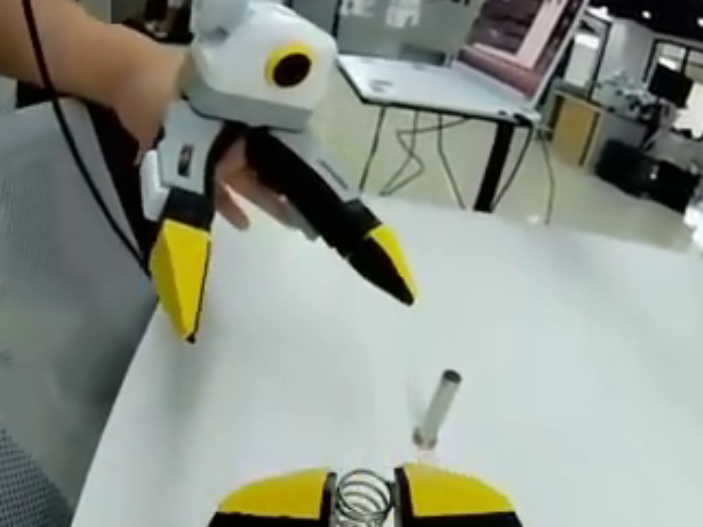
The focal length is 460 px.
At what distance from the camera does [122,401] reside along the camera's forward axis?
25.5 centimetres

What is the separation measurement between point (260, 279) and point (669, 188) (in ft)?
16.97

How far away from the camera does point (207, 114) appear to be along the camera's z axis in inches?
9.02

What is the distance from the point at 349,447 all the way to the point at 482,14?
853 millimetres

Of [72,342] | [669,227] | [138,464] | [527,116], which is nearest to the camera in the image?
[138,464]

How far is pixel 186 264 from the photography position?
0.587 feet

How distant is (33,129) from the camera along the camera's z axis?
0.782 feet

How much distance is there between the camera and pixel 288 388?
0.30 meters

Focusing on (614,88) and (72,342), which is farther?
(614,88)

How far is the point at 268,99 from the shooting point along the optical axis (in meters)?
0.24

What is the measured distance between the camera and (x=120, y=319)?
1.004ft

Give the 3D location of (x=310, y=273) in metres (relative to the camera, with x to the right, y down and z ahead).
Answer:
(-0.038, 0.009, 0.429)

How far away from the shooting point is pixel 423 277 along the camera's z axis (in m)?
0.46

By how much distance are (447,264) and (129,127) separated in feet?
1.14

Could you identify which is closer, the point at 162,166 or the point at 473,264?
the point at 162,166

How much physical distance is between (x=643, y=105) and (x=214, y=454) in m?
5.37

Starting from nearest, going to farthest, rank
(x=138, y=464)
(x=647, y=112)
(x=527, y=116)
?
(x=138, y=464), (x=527, y=116), (x=647, y=112)

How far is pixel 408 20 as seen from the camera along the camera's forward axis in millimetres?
4840

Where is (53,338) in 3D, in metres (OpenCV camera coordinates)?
(-0.188, 0.047, 0.245)

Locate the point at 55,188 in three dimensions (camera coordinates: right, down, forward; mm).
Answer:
(-198, -51, 261)

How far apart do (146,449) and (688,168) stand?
563.2 cm

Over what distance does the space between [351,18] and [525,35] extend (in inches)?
196.46

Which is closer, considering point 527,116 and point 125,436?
point 125,436
